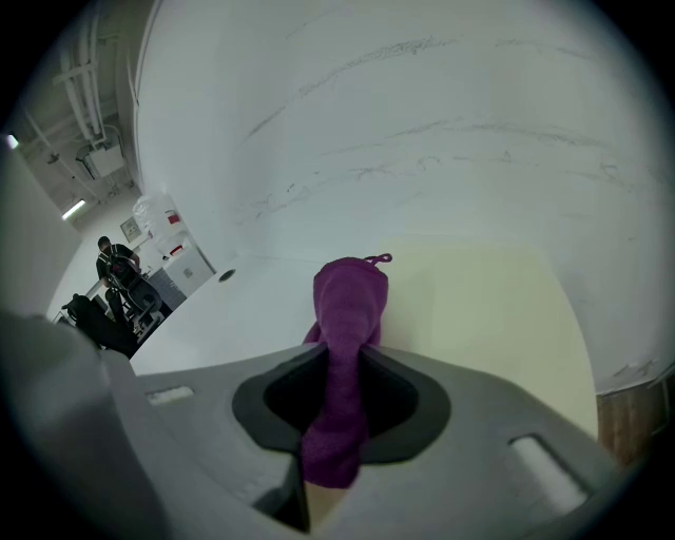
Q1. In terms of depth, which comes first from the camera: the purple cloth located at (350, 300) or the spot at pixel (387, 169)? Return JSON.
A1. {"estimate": "purple cloth located at (350, 300)"}

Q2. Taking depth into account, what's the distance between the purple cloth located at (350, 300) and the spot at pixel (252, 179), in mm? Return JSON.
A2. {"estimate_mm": 367}

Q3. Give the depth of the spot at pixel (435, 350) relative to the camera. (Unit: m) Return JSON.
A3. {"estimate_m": 0.141}

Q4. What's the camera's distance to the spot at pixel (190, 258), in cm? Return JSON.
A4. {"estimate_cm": 93.6}

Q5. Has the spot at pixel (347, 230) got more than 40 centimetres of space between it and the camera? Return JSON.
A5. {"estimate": false}

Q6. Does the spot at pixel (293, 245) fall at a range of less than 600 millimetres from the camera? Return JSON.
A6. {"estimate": true}

